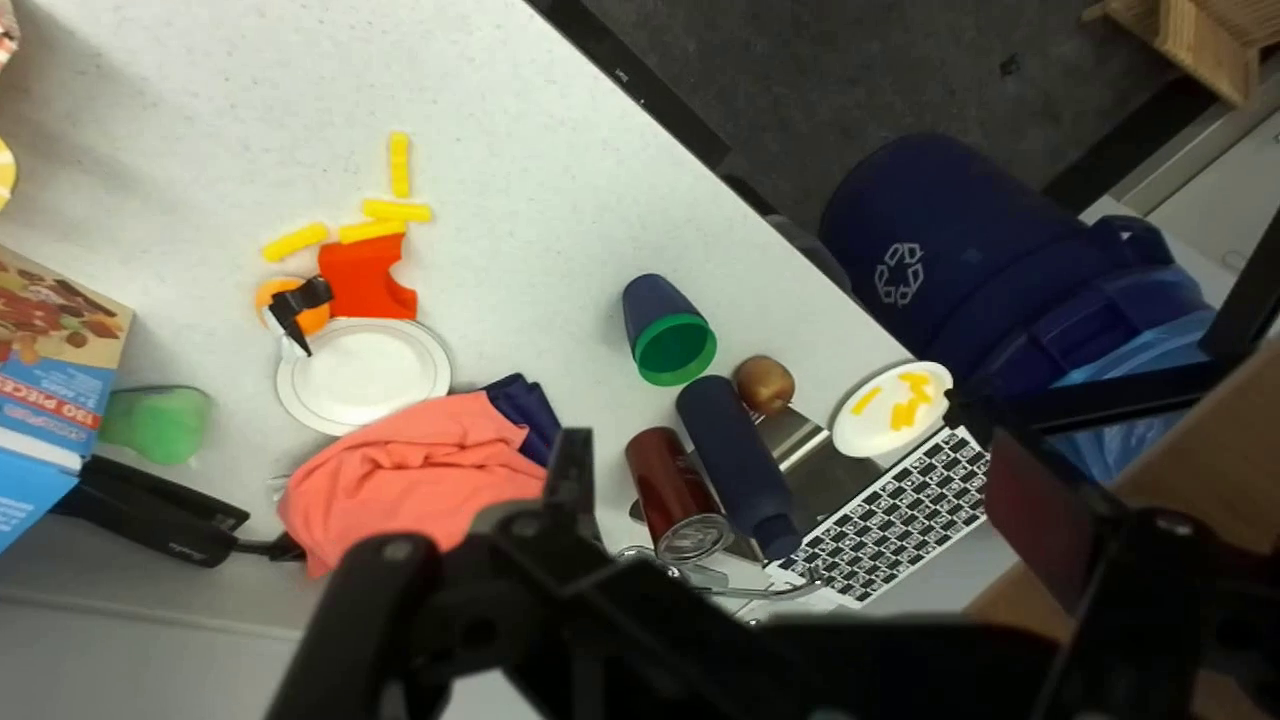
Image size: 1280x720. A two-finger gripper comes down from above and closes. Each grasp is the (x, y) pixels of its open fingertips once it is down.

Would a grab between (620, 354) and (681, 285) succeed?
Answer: Yes

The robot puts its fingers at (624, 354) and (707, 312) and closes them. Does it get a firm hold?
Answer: Yes

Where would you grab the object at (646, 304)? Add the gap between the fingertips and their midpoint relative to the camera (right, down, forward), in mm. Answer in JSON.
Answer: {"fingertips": [[622, 356], [708, 310]], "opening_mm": 90, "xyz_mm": [21, -26, 675]}

